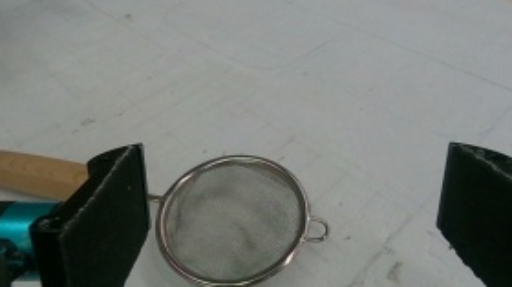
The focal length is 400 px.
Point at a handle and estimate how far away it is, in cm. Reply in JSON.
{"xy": [48, 178], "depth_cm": 19.7}
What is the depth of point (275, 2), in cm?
35.8
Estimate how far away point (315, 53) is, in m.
0.293
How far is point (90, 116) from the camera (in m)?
0.257
